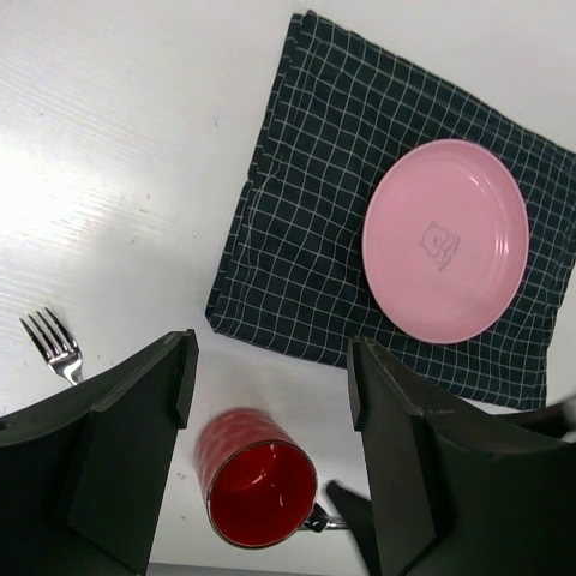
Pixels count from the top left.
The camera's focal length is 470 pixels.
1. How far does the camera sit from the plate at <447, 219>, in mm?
Around 481 mm.
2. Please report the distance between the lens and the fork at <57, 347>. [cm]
Around 37.1 cm.
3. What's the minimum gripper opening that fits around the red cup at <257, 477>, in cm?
Around 8.6 cm.
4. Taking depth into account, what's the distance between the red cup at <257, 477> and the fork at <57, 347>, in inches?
Around 8.3 in.
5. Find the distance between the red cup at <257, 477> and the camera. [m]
Around 0.437 m.
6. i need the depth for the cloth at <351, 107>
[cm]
Around 42.6 cm.
